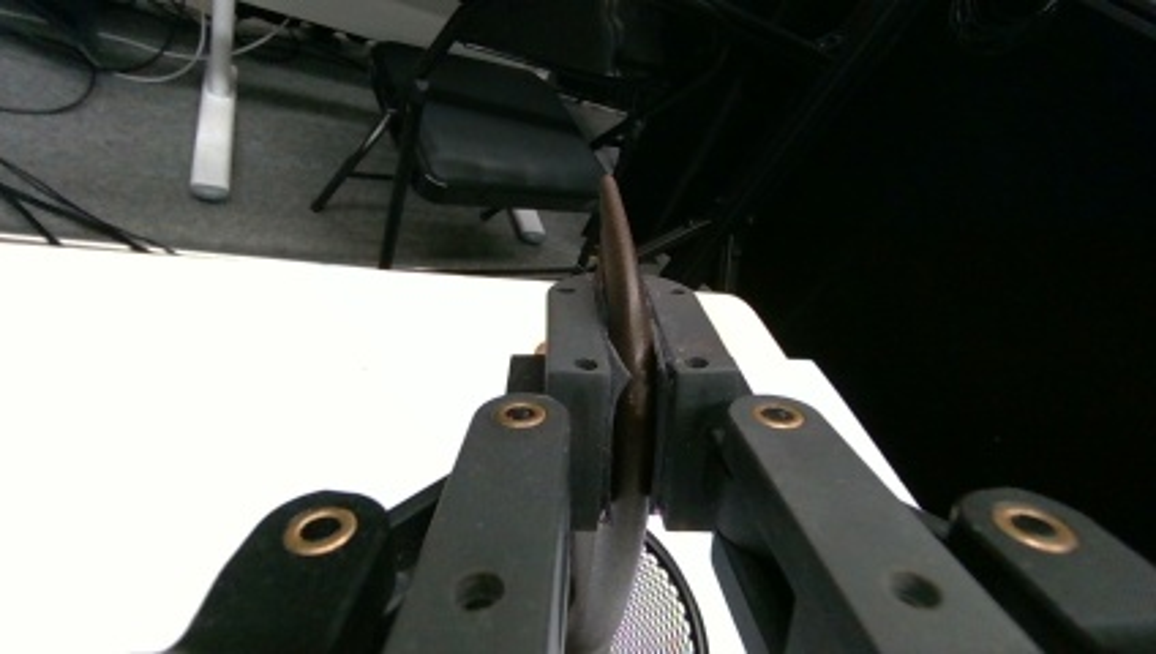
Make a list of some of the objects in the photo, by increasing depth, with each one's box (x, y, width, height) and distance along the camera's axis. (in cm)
1. black folding chair: [311, 0, 346, 267]; 100.9 cm
2. black curtain: [739, 0, 417, 561]; 103.0 cm

